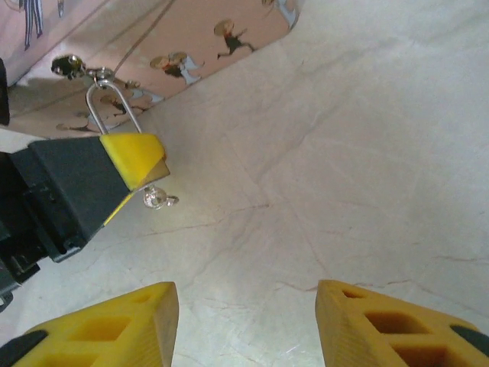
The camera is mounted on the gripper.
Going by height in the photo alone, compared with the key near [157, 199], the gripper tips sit lower.
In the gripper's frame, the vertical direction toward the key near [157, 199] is down.
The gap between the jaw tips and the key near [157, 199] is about 141 mm.
